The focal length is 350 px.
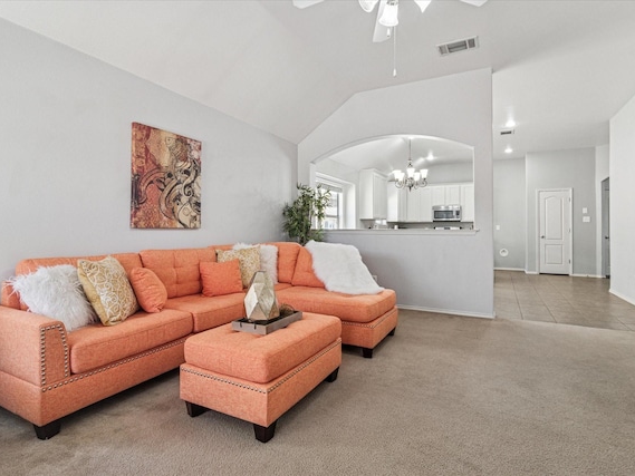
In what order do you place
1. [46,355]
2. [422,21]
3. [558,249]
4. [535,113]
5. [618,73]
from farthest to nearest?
[558,249], [535,113], [618,73], [422,21], [46,355]

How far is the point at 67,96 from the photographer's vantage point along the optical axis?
273 centimetres

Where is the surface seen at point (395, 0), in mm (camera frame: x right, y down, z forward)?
(497, -1512, 2260)

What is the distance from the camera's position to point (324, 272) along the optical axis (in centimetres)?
381

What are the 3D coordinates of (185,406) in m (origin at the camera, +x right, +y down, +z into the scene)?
(-0.80, 1.03, 2.15)

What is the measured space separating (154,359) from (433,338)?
2.53 metres

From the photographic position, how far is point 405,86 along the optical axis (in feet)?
15.9

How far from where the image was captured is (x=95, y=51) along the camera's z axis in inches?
112

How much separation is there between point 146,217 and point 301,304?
66.0 inches

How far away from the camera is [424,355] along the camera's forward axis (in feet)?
9.98

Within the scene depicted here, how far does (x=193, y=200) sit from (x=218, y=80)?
4.27 ft

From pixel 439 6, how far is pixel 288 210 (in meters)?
3.11

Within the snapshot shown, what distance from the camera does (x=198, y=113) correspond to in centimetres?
389

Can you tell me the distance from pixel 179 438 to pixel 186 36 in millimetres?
3125

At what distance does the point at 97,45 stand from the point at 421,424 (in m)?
3.55

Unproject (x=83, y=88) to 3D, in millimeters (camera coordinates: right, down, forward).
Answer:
(-1873, -1194, 2818)

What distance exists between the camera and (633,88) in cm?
483

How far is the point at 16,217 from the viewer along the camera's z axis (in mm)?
2443

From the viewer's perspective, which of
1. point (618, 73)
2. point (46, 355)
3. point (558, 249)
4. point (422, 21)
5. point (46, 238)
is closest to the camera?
point (46, 355)

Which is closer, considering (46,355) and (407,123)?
(46,355)

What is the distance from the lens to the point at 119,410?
211 centimetres

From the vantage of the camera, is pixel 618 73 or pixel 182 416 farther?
pixel 618 73

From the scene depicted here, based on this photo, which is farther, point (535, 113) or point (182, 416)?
point (535, 113)
